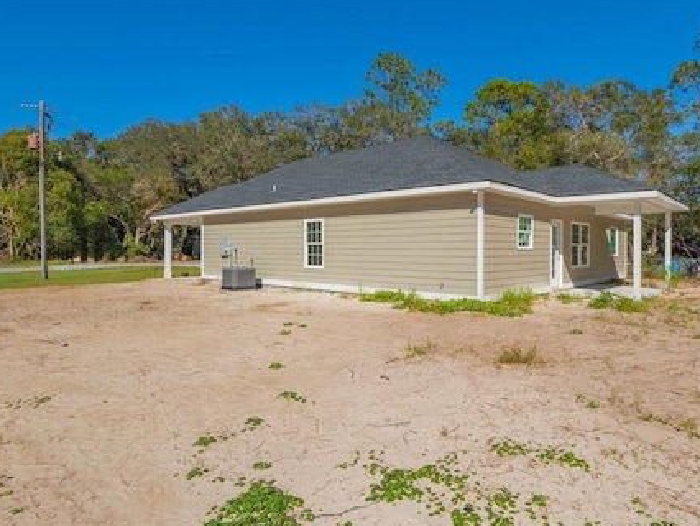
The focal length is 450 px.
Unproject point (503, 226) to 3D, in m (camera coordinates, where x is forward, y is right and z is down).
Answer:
(9.92, 3.61, -0.87)

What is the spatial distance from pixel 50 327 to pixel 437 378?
6.96 metres

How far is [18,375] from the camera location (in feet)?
18.3

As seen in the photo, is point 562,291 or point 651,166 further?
point 651,166

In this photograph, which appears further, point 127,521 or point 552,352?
point 552,352

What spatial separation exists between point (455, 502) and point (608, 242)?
1500 cm

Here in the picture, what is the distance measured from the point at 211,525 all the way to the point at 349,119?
3169cm

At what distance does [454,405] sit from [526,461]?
1.08 m

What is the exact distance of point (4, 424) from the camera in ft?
13.5

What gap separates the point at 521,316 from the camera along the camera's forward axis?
27.2ft

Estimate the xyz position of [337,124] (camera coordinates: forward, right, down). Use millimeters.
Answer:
(33115, -679, -10353)

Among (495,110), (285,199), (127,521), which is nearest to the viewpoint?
(127,521)

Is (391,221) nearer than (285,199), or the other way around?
(391,221)

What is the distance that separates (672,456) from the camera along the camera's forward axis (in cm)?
275

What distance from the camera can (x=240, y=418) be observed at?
3.95m

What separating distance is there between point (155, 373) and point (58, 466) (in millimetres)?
2053

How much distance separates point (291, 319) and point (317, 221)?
16.3 feet

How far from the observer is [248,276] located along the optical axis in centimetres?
1404

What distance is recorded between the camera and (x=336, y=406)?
406cm

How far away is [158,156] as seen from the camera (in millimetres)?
33723

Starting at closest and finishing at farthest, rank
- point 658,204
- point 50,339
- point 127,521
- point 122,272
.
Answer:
point 127,521 → point 50,339 → point 658,204 → point 122,272

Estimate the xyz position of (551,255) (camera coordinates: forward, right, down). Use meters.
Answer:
(11.85, 5.70, -0.22)

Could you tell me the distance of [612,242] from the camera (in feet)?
49.3
